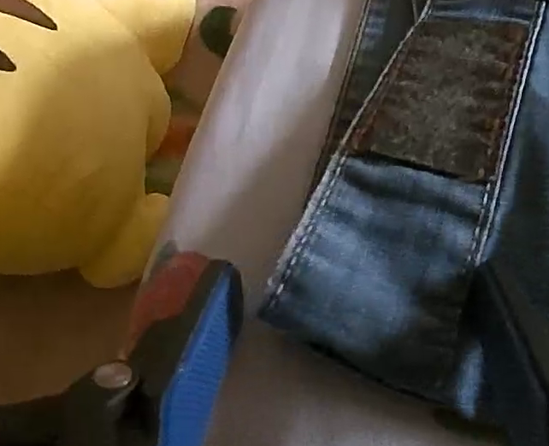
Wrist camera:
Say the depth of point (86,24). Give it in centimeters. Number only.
34.5

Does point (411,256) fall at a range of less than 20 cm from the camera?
yes

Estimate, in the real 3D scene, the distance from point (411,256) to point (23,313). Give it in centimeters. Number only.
36.9

